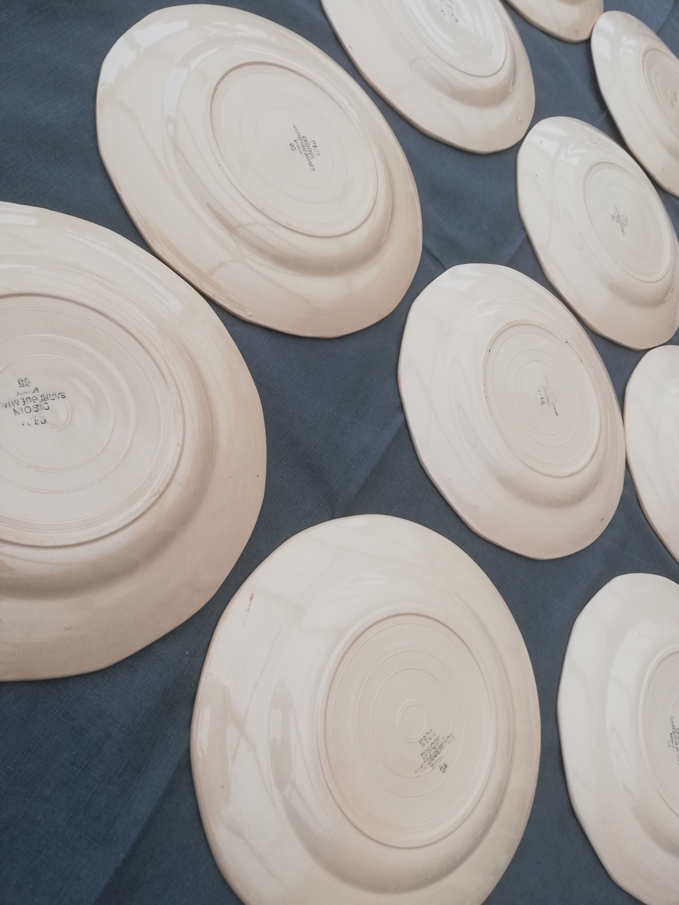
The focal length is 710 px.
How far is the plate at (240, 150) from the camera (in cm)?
47.5
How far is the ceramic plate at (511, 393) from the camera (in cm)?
54.6
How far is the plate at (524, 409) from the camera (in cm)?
54.6
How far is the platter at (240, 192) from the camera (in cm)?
47.5
